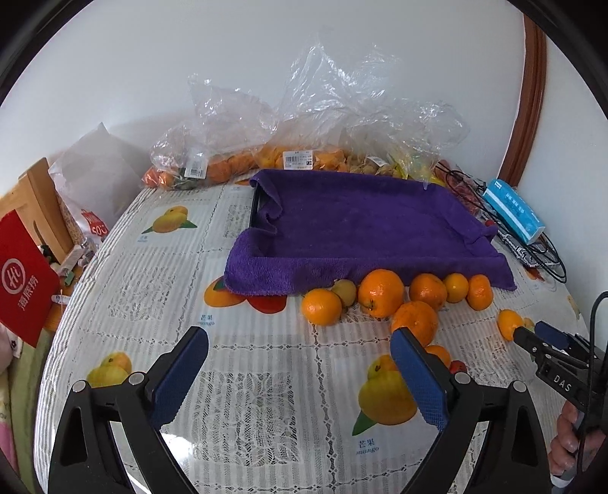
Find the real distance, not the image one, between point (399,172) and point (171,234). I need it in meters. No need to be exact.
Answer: about 0.43 m
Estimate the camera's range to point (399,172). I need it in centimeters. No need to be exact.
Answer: about 42 cm
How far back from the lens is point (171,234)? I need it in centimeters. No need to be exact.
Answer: about 28 cm
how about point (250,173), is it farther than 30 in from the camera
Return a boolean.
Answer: false
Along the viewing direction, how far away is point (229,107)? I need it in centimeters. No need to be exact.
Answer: about 27 cm
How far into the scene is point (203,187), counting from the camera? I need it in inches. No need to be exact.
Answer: about 14 in
